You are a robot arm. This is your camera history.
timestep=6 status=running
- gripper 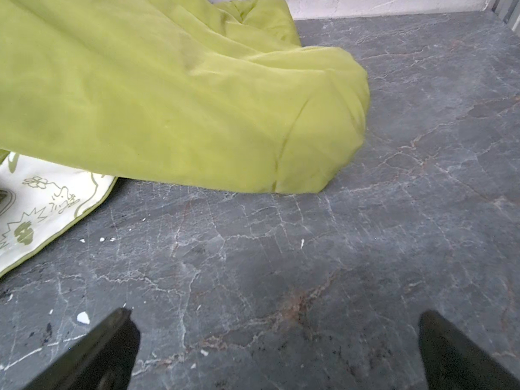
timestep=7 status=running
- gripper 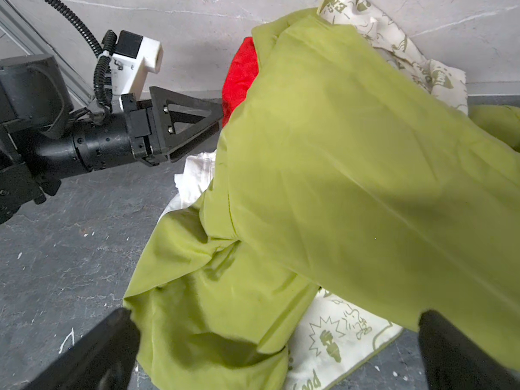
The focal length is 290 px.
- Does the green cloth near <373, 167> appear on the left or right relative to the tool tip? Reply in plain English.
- The side of the gripper that the green cloth near <373, 167> is on is the right.
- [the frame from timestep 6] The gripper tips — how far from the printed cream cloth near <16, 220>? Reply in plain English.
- The gap from the gripper tips to the printed cream cloth near <16, 220> is around 214 mm.
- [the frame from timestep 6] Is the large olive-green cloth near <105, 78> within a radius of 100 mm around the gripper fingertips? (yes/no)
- no
